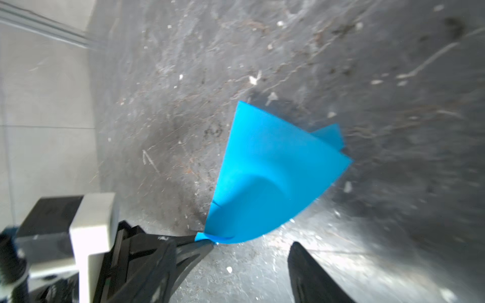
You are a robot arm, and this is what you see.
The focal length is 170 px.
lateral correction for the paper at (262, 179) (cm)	3 right
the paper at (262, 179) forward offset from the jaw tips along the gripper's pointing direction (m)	0.06
